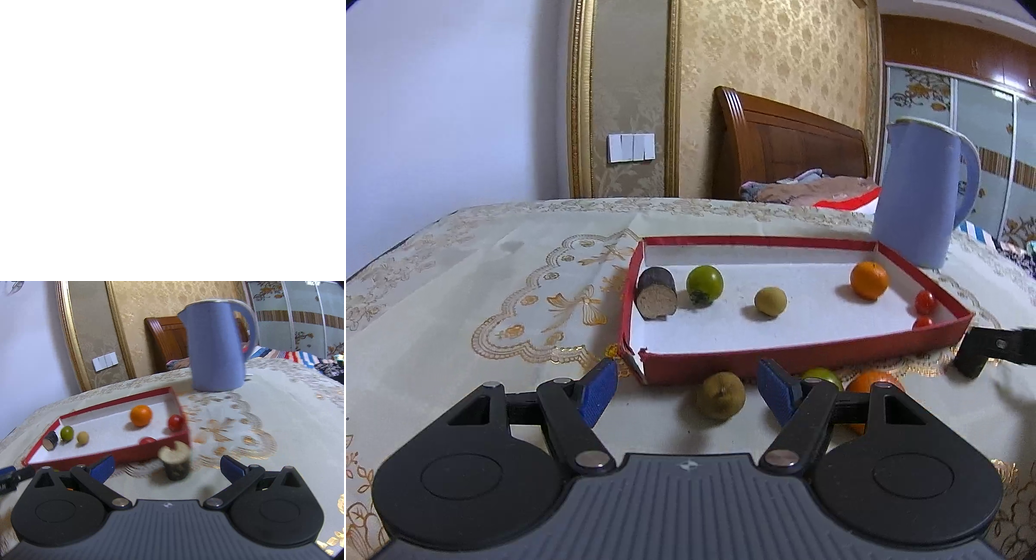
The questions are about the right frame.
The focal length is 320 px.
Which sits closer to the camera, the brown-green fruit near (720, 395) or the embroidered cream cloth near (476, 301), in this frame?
The brown-green fruit
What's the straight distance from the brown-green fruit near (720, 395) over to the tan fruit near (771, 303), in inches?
About 4.8 in
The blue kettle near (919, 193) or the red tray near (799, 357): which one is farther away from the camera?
The blue kettle
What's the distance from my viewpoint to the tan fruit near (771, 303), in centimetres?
About 27.2 cm
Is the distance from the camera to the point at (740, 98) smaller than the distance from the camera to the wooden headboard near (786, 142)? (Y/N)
Y
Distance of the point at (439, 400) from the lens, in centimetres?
About 16.6 cm
